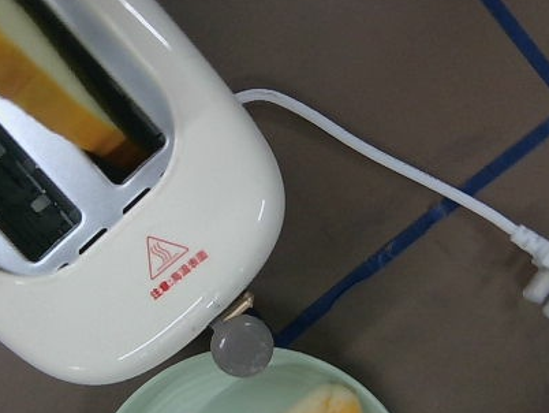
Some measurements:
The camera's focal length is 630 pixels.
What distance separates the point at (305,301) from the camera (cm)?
38.5 centimetres
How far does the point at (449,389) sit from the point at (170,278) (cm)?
23.4 centimetres
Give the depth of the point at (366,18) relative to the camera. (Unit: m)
0.393 metres
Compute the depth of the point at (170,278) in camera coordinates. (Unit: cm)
22.6 centimetres
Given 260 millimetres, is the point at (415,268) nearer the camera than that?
no
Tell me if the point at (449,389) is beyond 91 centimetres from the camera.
no
